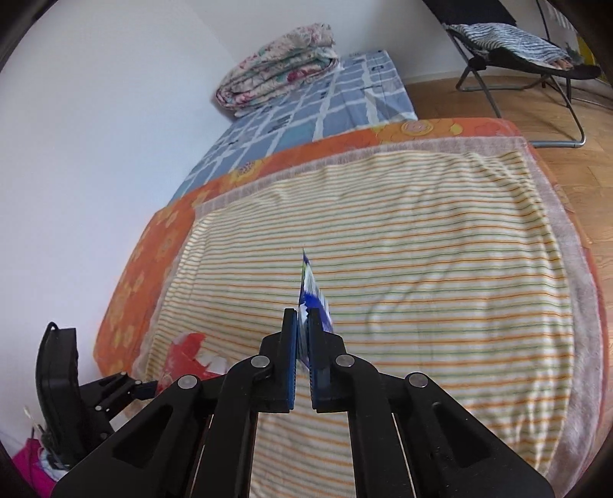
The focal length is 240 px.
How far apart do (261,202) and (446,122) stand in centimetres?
37.1

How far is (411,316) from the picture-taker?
181 mm

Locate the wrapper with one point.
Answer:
[312, 295]

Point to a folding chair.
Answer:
(518, 62)

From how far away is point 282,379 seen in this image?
0.073 metres

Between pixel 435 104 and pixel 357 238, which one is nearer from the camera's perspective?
pixel 357 238

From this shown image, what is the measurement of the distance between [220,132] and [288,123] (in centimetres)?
71.1

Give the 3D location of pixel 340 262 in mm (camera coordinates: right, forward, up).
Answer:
(41, 247, -9)

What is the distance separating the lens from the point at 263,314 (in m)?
0.255

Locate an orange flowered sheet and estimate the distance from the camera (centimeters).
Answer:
(146, 268), 56.0 centimeters

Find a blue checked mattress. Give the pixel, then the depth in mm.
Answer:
(307, 107), 712 mm

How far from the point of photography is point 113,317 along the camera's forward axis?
21.67 inches

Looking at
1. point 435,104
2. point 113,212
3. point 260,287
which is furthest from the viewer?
point 435,104

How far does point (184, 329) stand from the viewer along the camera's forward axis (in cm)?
30.5

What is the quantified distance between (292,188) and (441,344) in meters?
0.303

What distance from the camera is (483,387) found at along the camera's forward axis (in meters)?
0.117

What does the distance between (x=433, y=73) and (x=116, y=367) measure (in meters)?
2.068

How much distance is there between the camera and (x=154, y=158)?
85.2 cm

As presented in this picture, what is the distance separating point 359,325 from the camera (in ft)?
0.653

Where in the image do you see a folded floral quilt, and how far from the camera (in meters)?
(280, 65), 0.922 meters

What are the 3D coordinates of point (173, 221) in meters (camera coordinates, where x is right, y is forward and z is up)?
(-0.381, 0.626, 0.098)

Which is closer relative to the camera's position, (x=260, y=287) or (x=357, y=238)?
(x=357, y=238)
